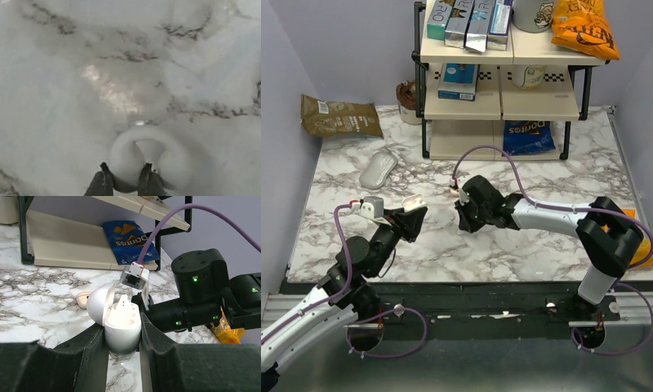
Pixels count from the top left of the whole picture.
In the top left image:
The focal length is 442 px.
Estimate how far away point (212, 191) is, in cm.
17.9
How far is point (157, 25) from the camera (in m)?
0.171
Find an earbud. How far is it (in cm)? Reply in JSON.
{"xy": [129, 150], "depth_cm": 18.2}
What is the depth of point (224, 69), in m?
0.168
